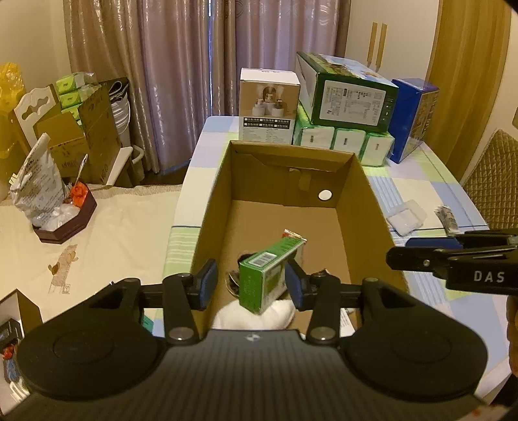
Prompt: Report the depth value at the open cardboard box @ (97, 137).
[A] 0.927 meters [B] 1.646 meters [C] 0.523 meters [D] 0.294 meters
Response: A

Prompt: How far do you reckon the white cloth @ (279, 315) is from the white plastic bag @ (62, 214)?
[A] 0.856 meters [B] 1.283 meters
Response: A

